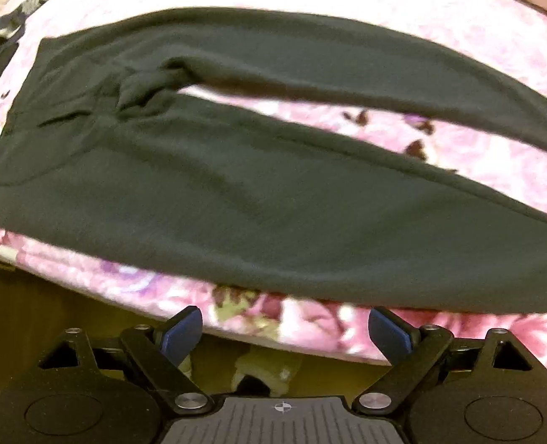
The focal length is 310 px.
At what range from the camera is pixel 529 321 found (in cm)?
23.7

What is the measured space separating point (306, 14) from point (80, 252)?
0.399 metres

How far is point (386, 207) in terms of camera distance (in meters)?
0.275

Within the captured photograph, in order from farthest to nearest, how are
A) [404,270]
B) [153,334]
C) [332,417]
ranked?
[404,270]
[153,334]
[332,417]

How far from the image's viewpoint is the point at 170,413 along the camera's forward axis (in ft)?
0.171

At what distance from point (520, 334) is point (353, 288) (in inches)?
7.78

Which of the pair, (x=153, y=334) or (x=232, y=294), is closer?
(x=153, y=334)

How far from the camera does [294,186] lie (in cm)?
28.4

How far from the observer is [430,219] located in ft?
0.886

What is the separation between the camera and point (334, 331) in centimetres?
25.3

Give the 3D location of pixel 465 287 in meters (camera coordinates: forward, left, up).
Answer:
(0.252, -0.181, -0.060)

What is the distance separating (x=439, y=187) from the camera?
277mm

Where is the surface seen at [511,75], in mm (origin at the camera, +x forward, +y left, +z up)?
(329, -353, 226)

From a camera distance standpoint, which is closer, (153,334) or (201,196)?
(153,334)

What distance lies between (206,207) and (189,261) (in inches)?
2.03

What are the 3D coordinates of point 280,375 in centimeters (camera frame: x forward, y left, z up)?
(62.0, -1.3, -33.0)

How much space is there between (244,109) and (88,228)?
0.201 metres

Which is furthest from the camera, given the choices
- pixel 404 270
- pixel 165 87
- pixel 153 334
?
pixel 165 87

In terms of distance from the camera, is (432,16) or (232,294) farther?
(432,16)

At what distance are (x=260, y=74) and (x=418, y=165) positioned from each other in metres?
0.190

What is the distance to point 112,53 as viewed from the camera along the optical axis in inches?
13.58

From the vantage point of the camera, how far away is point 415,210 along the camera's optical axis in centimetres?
27.3

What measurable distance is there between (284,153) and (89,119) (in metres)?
0.237
